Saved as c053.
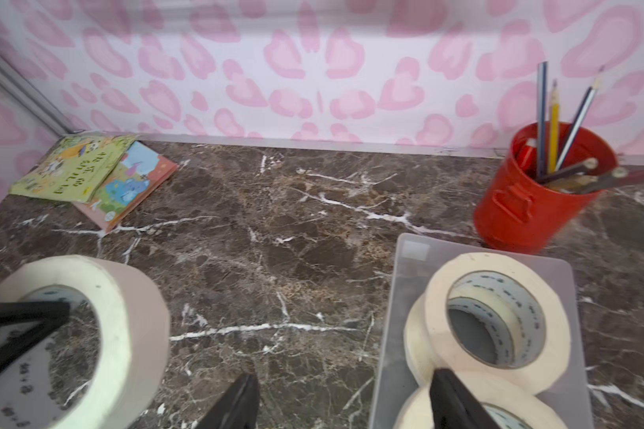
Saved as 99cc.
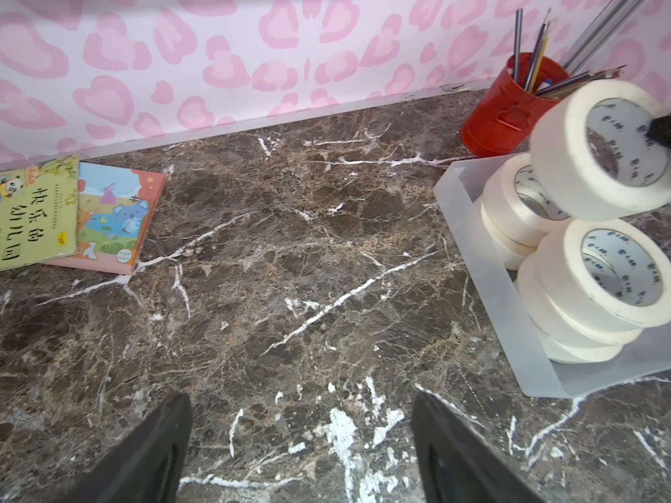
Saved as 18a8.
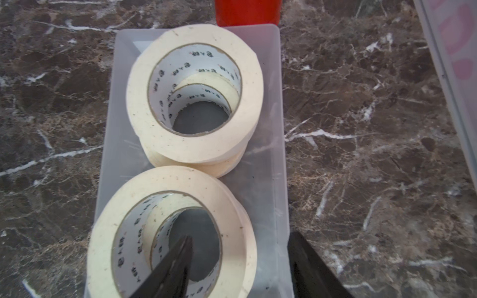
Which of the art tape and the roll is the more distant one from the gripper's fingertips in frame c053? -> The roll.
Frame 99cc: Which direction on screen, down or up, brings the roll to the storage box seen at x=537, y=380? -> Down.
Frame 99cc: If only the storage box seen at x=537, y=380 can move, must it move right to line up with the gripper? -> No.
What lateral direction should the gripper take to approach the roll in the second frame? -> Right.
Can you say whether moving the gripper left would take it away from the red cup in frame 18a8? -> Yes.
